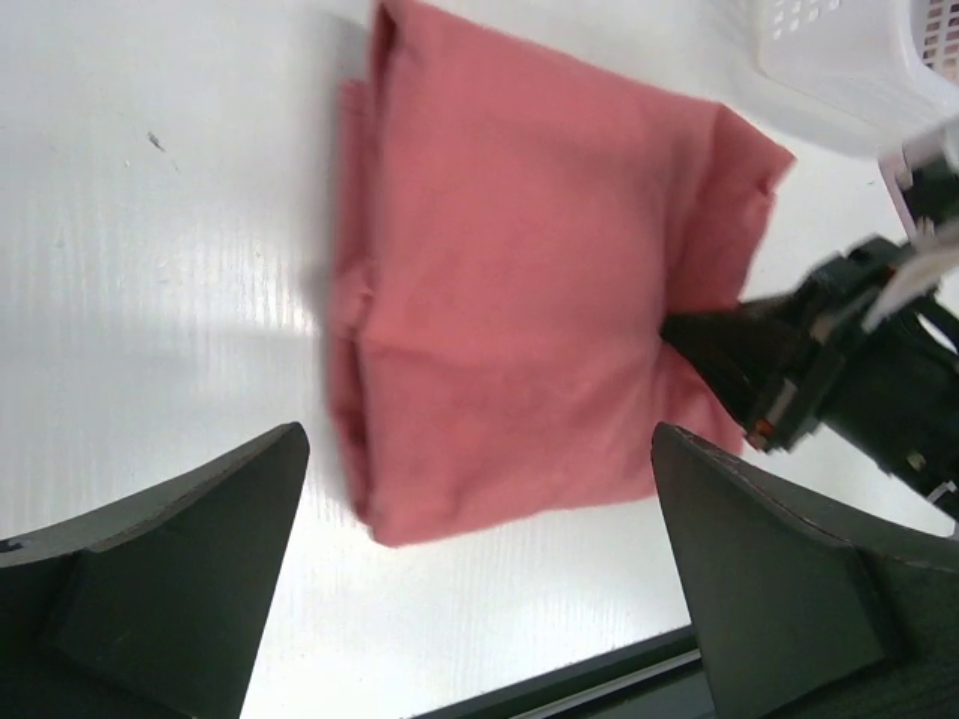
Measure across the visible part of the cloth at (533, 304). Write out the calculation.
True span ≈ 22.7 cm
Endpoints: (495, 523), (577, 62)
Span in the image = √((577 - 495)² + (523 - 62)²) = 468 px
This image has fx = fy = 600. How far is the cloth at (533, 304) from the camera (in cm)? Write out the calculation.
Depth = focal length × true span / span in the image = 600 × 22.7 / 468 = 29.1 cm
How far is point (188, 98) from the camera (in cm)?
22.5
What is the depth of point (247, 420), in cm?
24.9
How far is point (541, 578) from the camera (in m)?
0.339
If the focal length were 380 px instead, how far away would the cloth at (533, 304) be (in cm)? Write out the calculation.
Depth = focal length × true span / span in the image = 380 × 22.7 / 468 = 18.4 cm
